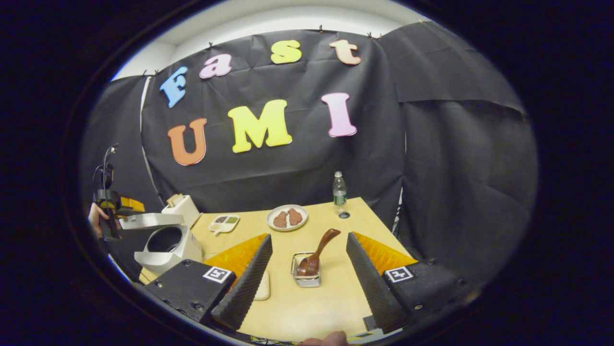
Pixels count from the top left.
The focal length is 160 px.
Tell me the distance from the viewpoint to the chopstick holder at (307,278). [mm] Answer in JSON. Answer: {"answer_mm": 313}
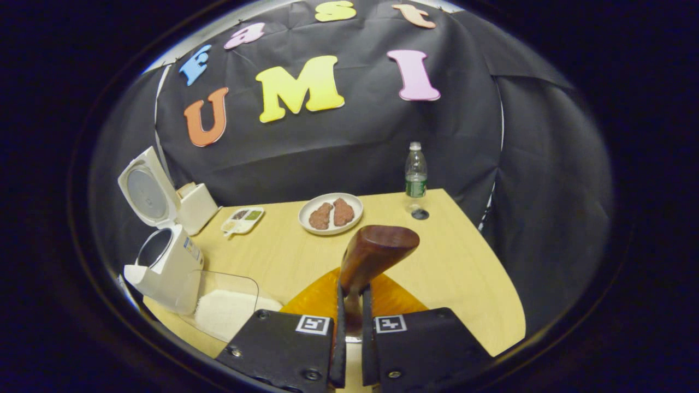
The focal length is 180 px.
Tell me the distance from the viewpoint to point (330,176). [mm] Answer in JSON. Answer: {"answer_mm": 711}
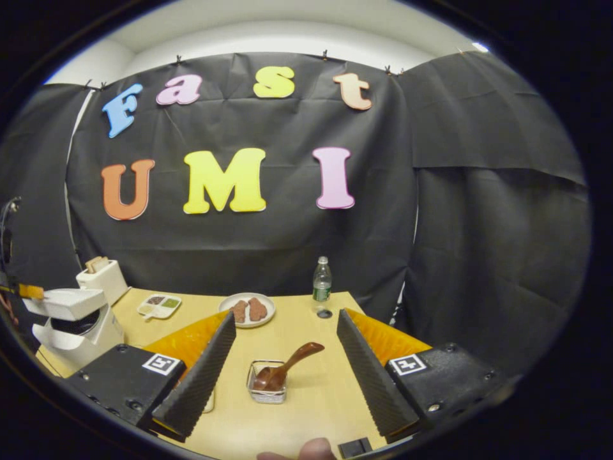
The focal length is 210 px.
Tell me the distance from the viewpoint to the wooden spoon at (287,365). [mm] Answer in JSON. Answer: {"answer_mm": 304}
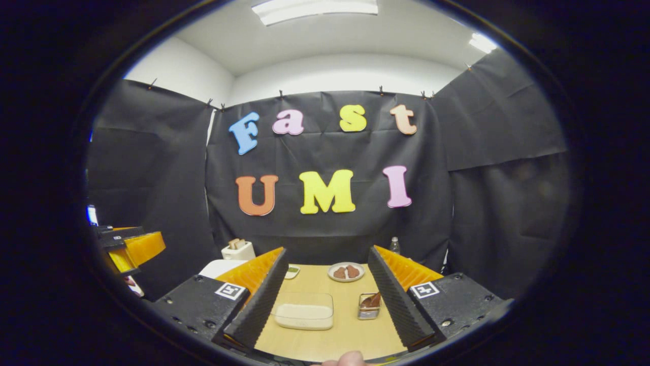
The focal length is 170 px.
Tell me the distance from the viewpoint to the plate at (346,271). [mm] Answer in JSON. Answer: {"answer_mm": 778}
